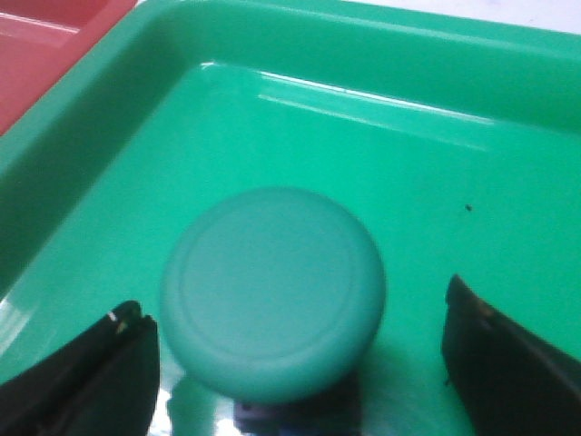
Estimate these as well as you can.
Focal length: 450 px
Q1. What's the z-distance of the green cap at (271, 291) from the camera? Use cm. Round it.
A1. 7

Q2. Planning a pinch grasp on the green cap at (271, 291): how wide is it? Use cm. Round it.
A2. 4

